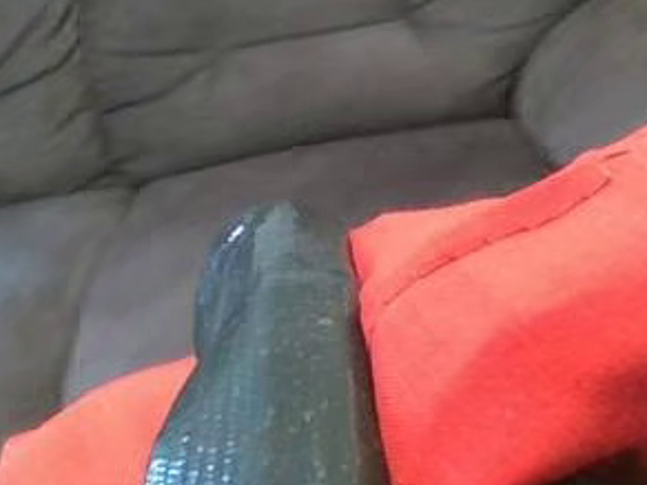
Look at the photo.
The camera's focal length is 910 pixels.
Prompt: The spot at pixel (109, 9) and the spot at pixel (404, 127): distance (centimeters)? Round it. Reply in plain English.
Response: The segment joining the spot at pixel (109, 9) and the spot at pixel (404, 127) has a length of 34cm.

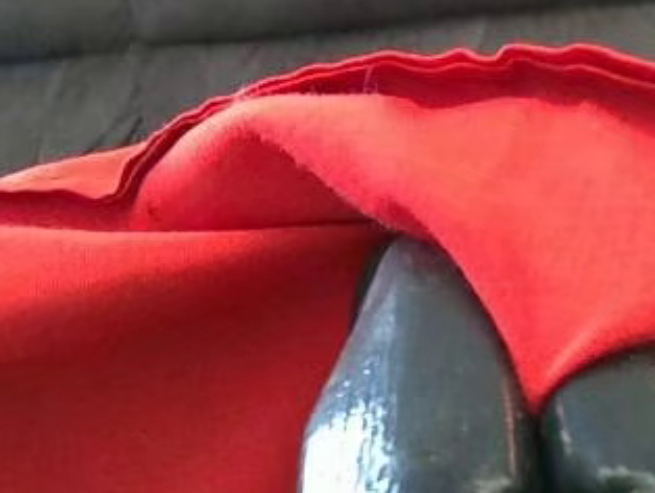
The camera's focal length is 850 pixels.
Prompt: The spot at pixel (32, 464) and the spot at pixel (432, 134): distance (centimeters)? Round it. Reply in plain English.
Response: The segment joining the spot at pixel (32, 464) and the spot at pixel (432, 134) has a length of 6cm.

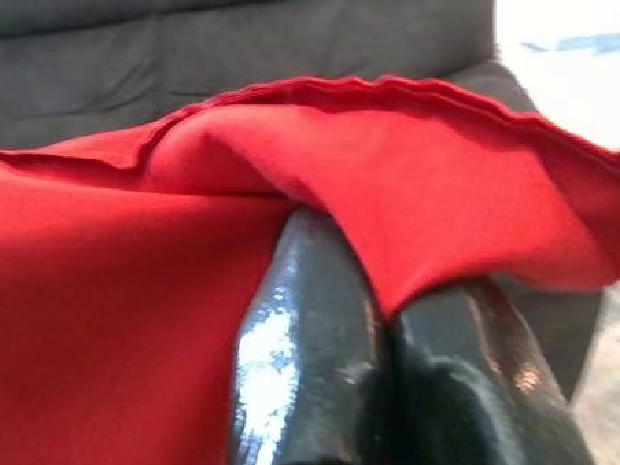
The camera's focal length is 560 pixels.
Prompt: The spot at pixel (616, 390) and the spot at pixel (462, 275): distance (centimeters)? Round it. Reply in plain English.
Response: The segment joining the spot at pixel (616, 390) and the spot at pixel (462, 275) has a length of 115cm.

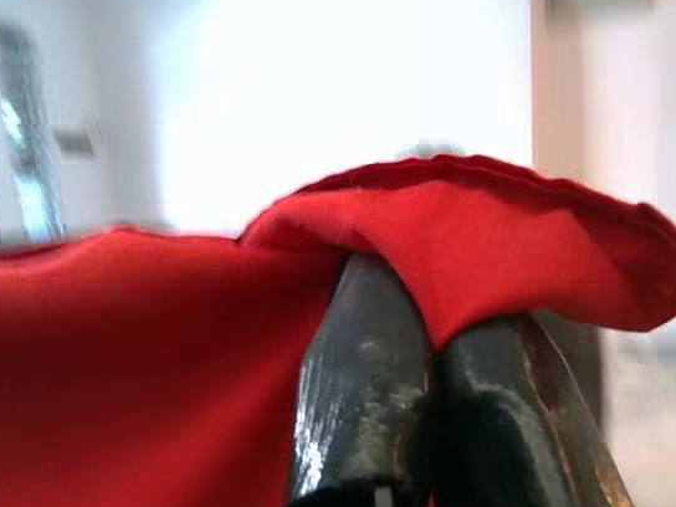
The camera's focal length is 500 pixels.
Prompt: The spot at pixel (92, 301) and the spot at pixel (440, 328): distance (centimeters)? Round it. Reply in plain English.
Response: The segment joining the spot at pixel (92, 301) and the spot at pixel (440, 328) has a length of 5cm.

